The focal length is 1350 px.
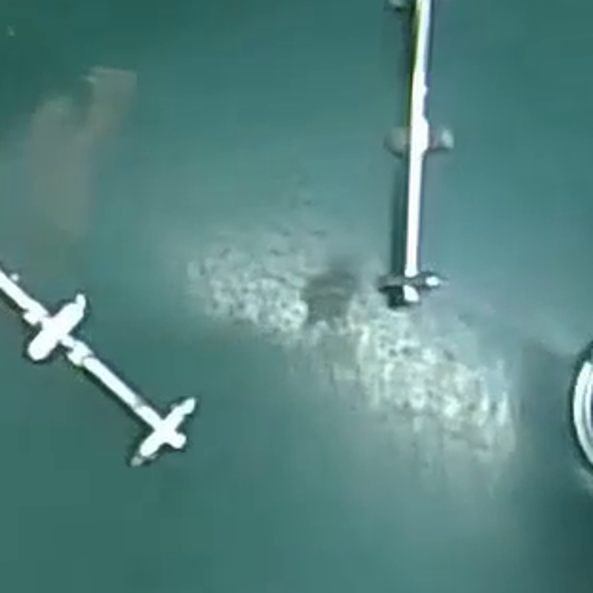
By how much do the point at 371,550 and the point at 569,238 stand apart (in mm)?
94

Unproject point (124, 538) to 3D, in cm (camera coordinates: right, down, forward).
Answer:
(-4.4, 6.2, 34.1)

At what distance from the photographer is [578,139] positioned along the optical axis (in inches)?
13.78

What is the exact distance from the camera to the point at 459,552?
34.3 cm

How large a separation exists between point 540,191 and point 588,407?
0.07 meters

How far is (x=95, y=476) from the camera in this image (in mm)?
340

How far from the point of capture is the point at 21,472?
1.101 ft

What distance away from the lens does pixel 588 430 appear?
298 millimetres

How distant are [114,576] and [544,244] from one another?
0.14 m

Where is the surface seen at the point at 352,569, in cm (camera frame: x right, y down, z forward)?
(1.4, 7.0, 34.8)

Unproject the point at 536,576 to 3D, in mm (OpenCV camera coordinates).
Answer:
(60, 70, 338)

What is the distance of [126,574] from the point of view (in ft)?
1.12

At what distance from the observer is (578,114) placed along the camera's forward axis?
0.35 m

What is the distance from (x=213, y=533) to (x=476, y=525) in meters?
0.07

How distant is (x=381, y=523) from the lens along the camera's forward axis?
344 mm

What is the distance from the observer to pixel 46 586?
1.107ft
